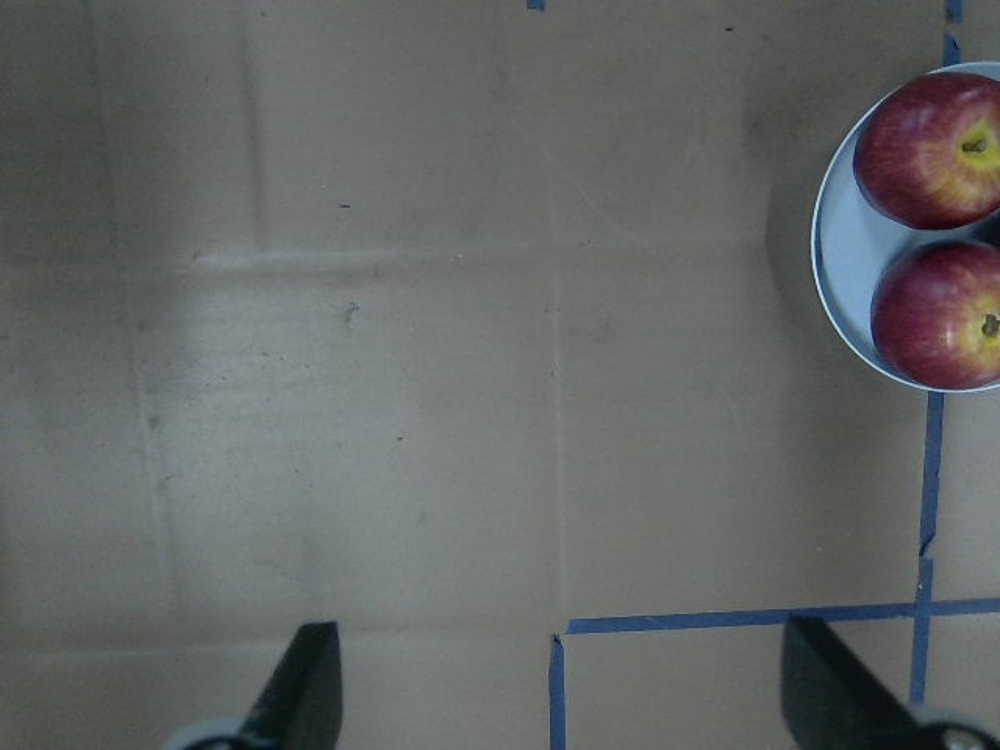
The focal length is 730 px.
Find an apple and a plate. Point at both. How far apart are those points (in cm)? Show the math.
Apple: pixel (928, 141), depth: about 34.6 cm
Plate: pixel (855, 241), depth: about 41.5 cm
Difference in the image plane: about 3.5 cm
Depth difference = 41.5 - 34.6 = 6.9 cm
Straight-line distance = sqrt(difference in the image plane^2 + depth difference^2) = sqrt(3.5^2 + 6.9^2) = 7.7 cm
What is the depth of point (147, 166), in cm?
41.2
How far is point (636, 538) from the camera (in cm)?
45.3
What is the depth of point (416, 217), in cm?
41.8
